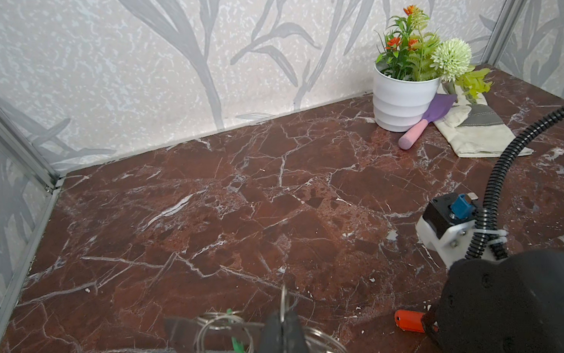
the spot at 356,129 range from camera - 0.579 m
distance the spot at 164,133 to the spot at 28,149 - 0.257 m
distant one of the spot at 28,149, the spot at 447,236 - the spot at 28,149
far object the spot at 164,133 vs the spot at 222,247 - the spot at 164,133
sensor-to-spot at 34,315 distance - 0.353 m
the spot at 461,62 depth from viewpoint - 0.437 m
the spot at 461,62 → the spot at 34,315 length - 0.738 m
